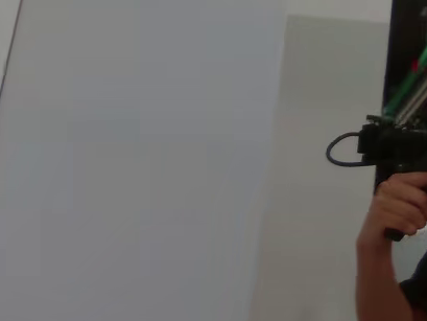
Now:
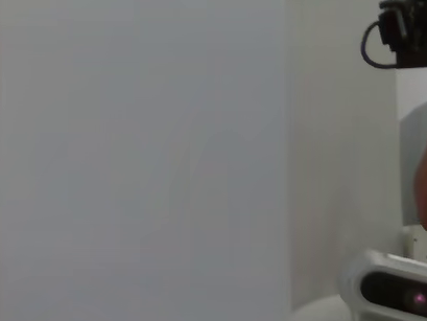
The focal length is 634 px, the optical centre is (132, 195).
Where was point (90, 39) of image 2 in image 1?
[88, 118]
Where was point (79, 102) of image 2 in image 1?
[67, 174]
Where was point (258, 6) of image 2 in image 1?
[247, 118]
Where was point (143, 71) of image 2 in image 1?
[132, 156]
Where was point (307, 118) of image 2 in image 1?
[281, 228]
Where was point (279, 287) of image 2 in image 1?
out of view
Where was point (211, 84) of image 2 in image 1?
[193, 179]
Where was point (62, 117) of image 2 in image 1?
[47, 185]
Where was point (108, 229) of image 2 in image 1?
[70, 300]
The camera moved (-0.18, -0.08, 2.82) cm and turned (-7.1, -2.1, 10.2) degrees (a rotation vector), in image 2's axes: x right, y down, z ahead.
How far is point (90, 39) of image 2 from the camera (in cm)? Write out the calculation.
Match in image 1: (88, 118)
Lens distortion: small
Without the rotation = (88, 118) rotated by (7.1, 2.1, -10.2) degrees = (90, 45)
Parallax in y = 45 - 39 = 6 px, too small to triangulate
Depth ~ 76.4 cm
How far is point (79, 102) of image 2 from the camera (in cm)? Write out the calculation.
Match in image 1: (67, 174)
Lens distortion: small
Without the rotation = (67, 174) rotated by (7.1, 2.1, -10.2) degrees = (80, 105)
Parallax in y = 105 - 102 = 3 px, too small to triangulate
Depth ~ 76.8 cm
